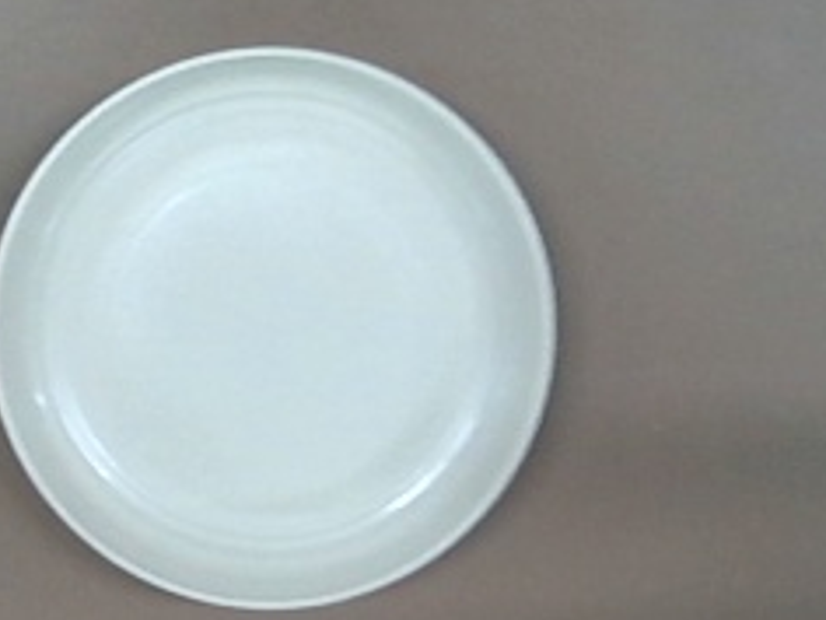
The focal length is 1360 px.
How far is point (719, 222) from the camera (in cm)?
49.5
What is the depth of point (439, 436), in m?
0.50
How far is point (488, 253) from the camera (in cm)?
48.3
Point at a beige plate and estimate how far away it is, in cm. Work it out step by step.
Pixel: (271, 327)
Edges: (269, 50), (269, 607)
Size in the image = 607 - 50 = 557 px
Physical size: about 19.9 cm
Distance = focal length * physical size / size in the image = 1360 * 19.9 / 557 = 48.6 cm
